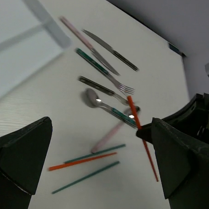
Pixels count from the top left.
Operator: Are my fingertips within 9 in of the orange chopstick at (83, 160)? Write 1 for yes and 0 for no.
Robot: 0
Operator: How far to the left or right of where the gripper is pointing is the pink-handled knife at (76, 30)? (in inches) Leave out the unit. Count right as positive.
Robot: -3.2
Operator: Forward gap along the tool axis between gripper tips and the pink-handled knife at (76, 30)? (in inches) Leave out the unit.
Robot: 15.0
Operator: Which way is the teal-handled fork at (97, 64) from the gripper, left or right?
Robot: left
Operator: Give the depth of the white tray at (9, 44) relative to the camera. (in inches) Leave out the unit.
Robot: 14.5
Operator: In which direction and by how much should the end effector translate sideways to align with the white tray at (9, 44)? (in inches) Leave out the unit. Positive means right.
Robot: -7.8
Operator: How far ahead of your fingertips is the teal-handled fork at (97, 64), counting only the way the gripper faces? (in inches) Leave out the unit.
Robot: 12.6
